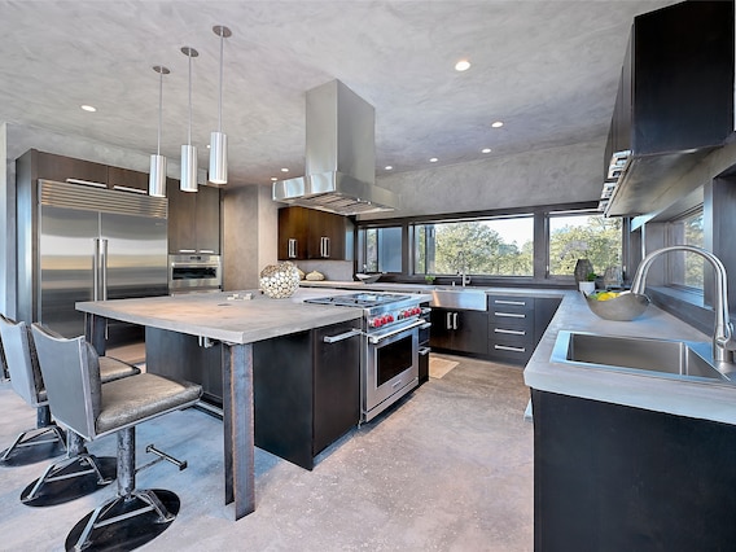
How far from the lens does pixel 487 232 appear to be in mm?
4947

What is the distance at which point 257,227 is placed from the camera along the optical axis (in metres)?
6.08

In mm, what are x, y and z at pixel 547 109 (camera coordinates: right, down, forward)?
(1670, -1552, 3259)

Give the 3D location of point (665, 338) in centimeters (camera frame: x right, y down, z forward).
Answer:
(131, 28, 155)

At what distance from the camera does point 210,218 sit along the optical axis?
17.0 ft

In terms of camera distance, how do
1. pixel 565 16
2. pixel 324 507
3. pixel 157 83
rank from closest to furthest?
pixel 324 507
pixel 565 16
pixel 157 83

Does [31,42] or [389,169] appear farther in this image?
[389,169]

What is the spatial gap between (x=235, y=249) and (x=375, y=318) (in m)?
4.74

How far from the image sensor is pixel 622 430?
3.28 feet

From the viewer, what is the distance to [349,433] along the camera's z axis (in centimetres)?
244

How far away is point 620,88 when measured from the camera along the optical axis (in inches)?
85.9

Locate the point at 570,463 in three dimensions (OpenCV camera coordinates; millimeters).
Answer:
(613, 568, 1059)

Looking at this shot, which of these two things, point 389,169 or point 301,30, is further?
point 389,169

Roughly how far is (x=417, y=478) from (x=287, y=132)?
11.6ft

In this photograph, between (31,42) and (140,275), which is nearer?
(31,42)

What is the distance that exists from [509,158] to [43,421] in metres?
5.40

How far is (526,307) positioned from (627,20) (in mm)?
2685

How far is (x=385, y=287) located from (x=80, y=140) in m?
4.13

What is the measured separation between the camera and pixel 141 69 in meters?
2.57

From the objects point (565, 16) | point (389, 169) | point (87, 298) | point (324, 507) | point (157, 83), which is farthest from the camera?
point (389, 169)

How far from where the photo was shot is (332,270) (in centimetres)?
644

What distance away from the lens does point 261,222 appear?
6111mm

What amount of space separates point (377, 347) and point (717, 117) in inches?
83.3
